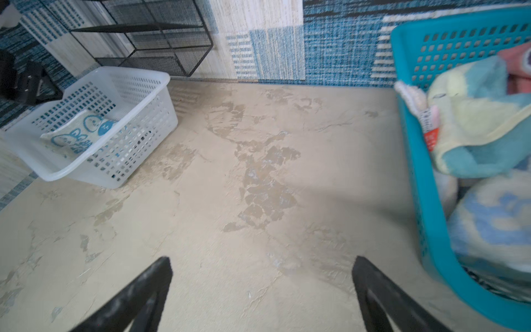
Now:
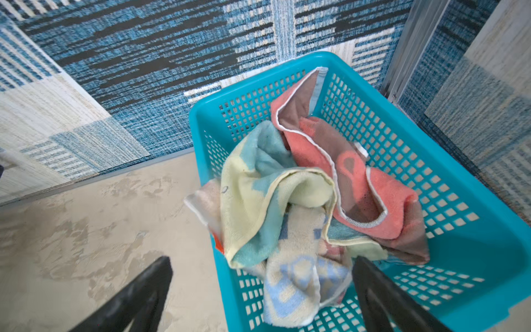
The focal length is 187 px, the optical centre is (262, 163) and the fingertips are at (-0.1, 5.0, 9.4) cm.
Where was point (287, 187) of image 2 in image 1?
out of view
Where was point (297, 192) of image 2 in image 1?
out of view
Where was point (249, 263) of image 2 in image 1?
[459, 171]
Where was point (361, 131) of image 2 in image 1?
out of view
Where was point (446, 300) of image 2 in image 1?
out of view
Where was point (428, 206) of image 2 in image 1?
out of view
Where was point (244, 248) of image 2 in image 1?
[458, 152]
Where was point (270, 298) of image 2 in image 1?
[473, 218]
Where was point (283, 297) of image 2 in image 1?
[499, 223]
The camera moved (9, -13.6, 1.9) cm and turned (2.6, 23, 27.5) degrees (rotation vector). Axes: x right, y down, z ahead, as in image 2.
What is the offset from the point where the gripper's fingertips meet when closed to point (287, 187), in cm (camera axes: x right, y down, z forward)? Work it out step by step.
Match in image 1: out of view, so can't triangulate
Estimated depth ≈ 18.8 cm
Right of the camera = (x - centre x) * depth / focal length = (287 - 262) * 18.8 / 187 = 2.5 cm
Down from the camera = (y - centre y) * depth / focal length = (187 - 163) * 18.8 / 187 = 2.4 cm
Offset = (right, down, depth) - fingertips = (2.5, 2.4, 18.8) - (-0.1, 5.0, 9.4) = (2.6, -2.6, 9.4) cm
If I closed now, would that point be between the fingertips? no
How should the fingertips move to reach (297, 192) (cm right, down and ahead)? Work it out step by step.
Match in image 1: out of view, so can't triangulate
Estimated depth ≈ 19.9 cm
Right of the camera ≈ 3.7 cm
Down from the camera ≈ 2.9 cm
Offset = (right, down, depth) - fingertips = (3.7, 2.9, 19.9) - (-0.1, 5.0, 9.4) = (3.8, -2.1, 10.5) cm
If I closed now, would that point be between the fingertips? no
